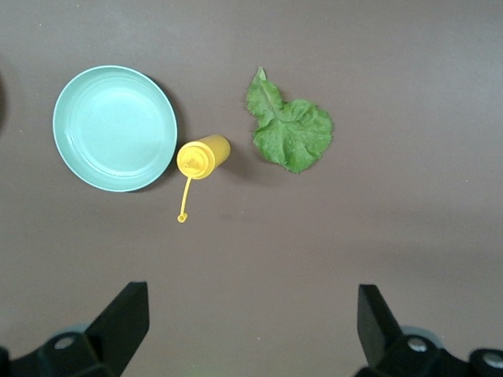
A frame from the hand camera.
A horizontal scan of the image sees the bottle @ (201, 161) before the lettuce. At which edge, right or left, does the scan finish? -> Right.
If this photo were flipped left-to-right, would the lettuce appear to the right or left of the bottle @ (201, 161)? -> Left.
